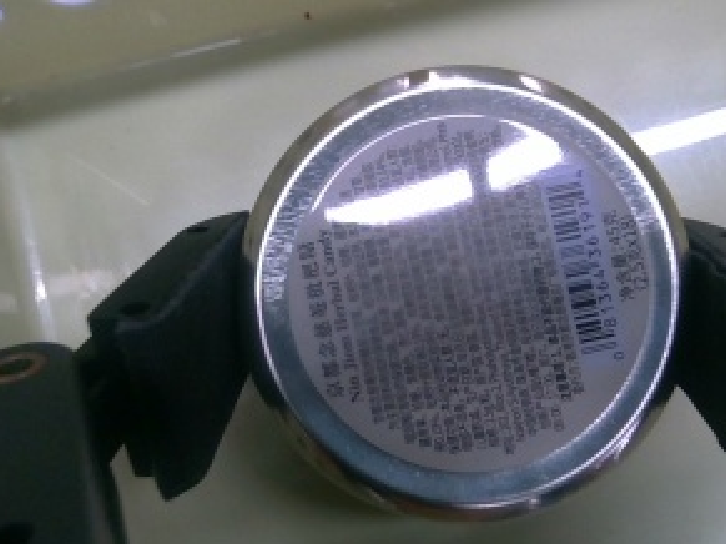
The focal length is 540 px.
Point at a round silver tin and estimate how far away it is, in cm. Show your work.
Pixel: (465, 243)
Endpoints: (465, 68), (465, 517)
Apparent span = 517 − 68 = 449 px
Real span ≈ 5.7 cm
Distance from the camera = focal length × real span / apparent span = 540 × 5.7 / 449 = 6.9 cm
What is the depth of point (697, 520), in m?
0.10
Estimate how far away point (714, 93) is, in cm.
10.4
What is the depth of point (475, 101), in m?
0.07
